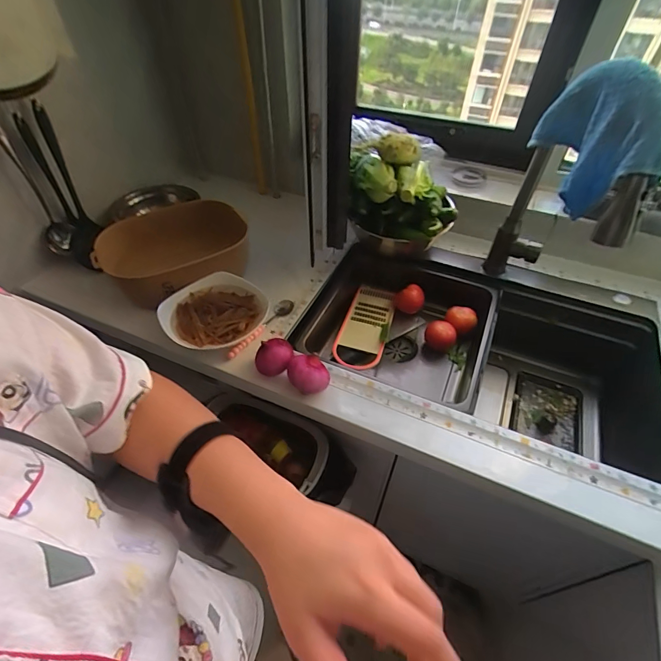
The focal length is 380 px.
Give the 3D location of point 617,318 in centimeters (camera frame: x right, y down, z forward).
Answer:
(65.5, -2.4, 86.9)

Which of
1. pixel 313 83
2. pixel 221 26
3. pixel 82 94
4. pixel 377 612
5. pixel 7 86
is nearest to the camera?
pixel 377 612

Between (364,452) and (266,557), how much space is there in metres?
0.492

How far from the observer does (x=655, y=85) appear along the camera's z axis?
549 mm

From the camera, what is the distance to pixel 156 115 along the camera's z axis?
47.30 inches

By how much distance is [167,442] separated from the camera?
32.3 centimetres

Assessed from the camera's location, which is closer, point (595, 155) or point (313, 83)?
point (313, 83)

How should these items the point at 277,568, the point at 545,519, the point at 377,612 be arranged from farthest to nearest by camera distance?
1. the point at 545,519
2. the point at 277,568
3. the point at 377,612

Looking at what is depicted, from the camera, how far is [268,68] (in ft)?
3.094

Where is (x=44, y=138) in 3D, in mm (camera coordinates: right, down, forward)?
(-619, -413, 827)

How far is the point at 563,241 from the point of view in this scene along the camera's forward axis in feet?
3.204

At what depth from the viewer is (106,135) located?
1.256 meters

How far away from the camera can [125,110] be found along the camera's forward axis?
121.5 cm

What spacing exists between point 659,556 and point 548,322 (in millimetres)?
540

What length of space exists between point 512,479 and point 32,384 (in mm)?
586

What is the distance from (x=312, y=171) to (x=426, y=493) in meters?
0.648

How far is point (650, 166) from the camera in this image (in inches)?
21.37

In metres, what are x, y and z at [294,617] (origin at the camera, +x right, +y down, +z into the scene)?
(-0.022, 0.180, 0.228)

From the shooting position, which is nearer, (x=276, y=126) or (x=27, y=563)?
(x=27, y=563)

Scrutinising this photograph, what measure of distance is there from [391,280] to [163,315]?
0.551 metres

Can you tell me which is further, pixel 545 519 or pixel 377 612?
pixel 545 519

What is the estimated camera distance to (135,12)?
3.495ft

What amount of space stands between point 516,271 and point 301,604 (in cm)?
91.0
